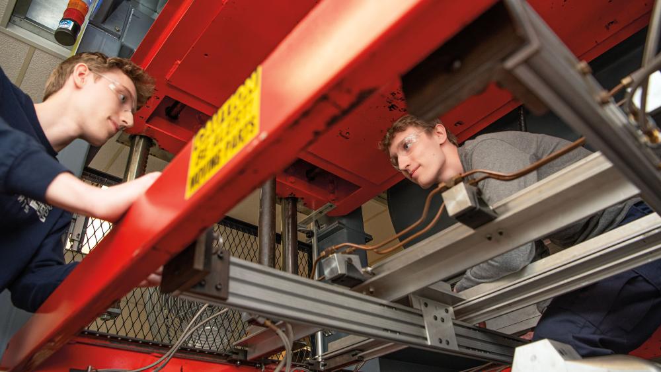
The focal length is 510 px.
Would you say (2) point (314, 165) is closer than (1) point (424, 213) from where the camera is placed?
No

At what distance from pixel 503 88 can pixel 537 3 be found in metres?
0.99

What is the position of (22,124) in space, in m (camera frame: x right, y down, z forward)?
(-0.73, -0.15, 1.21)

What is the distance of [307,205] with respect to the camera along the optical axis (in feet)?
7.11

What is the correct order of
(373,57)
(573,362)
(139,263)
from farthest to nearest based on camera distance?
1. (573,362)
2. (139,263)
3. (373,57)

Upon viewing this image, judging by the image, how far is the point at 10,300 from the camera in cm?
139

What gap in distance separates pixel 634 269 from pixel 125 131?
1677 mm

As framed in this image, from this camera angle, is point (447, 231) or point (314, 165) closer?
point (447, 231)

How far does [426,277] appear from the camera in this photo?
1.30 metres

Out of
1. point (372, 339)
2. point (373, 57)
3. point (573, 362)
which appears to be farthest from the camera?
point (372, 339)

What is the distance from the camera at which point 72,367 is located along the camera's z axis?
1302mm

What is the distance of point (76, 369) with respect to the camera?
1293 millimetres

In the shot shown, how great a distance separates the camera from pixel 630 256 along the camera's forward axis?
118cm

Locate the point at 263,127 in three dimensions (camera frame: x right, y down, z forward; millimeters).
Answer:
(-86, -75, 656)

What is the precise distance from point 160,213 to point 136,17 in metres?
1.39

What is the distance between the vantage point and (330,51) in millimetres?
628

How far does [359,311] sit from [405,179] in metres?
1.00

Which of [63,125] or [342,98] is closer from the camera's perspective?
[342,98]

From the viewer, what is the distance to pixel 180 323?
1.98 metres

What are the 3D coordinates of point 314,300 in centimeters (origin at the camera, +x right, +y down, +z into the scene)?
(-4, 26, 118)

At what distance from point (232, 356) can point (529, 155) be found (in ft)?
3.49

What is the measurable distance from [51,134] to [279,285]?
2.39ft

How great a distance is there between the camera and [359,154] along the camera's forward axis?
6.27 ft
